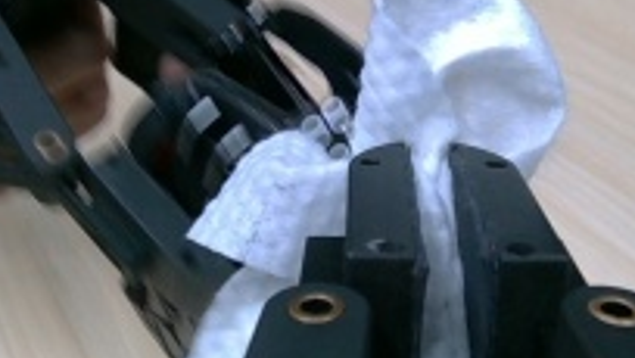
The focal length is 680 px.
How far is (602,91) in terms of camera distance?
0.329 m

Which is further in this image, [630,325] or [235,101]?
[235,101]

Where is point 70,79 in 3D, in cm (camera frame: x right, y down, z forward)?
(-7.2, -2.9, 20.1)

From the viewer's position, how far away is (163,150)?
0.152 m

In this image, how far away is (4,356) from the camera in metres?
0.254

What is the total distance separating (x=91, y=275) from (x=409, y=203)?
0.221m

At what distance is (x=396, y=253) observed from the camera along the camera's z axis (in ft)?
0.241

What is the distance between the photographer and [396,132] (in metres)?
0.119

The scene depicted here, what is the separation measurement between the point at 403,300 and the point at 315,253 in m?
0.017

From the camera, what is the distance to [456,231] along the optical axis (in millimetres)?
96

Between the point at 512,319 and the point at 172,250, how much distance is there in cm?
8.0

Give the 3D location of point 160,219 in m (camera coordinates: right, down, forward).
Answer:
(-0.031, 0.008, 0.139)

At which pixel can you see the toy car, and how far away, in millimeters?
[235,126], 149 millimeters

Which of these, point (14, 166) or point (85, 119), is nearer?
point (14, 166)

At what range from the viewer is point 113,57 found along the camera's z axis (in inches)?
8.10

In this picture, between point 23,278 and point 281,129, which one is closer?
point 281,129

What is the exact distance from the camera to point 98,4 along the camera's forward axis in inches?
7.75

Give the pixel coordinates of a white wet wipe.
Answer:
(446, 107)

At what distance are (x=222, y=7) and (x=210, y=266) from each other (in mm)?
68
